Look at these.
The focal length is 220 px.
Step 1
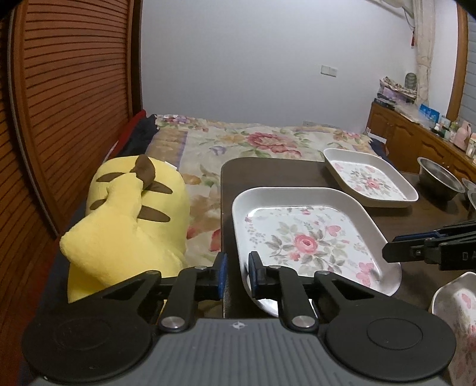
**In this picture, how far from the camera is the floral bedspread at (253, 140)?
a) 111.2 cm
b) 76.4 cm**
a

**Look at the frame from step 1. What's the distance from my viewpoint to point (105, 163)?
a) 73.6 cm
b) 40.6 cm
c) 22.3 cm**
b

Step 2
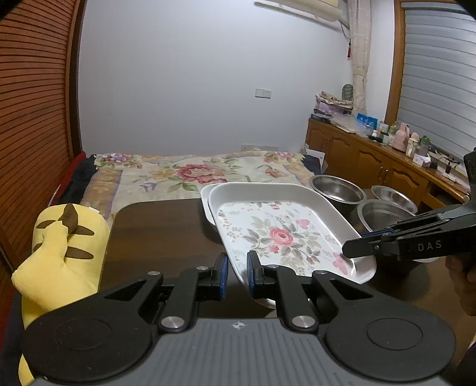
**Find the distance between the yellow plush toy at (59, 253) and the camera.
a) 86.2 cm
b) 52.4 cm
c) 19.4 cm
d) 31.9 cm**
d

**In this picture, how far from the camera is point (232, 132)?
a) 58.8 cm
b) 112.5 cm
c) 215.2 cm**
c

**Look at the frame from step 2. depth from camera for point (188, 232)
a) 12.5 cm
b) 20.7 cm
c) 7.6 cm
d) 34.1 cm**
d

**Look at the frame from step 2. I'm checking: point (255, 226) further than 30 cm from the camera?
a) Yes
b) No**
b

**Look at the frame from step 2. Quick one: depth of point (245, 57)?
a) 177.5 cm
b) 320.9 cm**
a

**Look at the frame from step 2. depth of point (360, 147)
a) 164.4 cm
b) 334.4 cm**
a

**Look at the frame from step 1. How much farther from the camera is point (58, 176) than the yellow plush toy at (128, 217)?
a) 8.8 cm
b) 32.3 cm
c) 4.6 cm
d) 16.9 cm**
d

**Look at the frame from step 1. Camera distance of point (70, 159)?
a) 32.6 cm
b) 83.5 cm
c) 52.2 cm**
c

